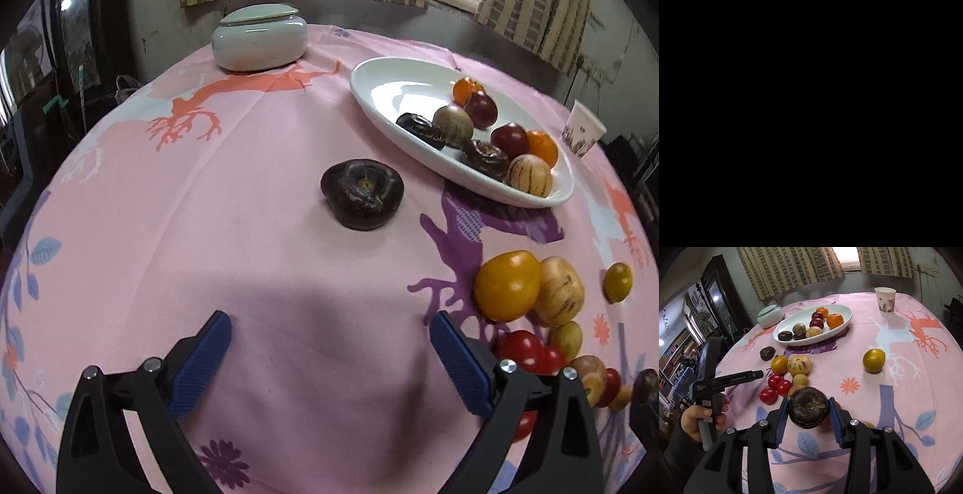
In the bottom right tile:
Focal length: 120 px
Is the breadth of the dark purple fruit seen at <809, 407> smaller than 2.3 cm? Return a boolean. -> False
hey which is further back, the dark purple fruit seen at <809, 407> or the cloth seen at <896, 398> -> The cloth
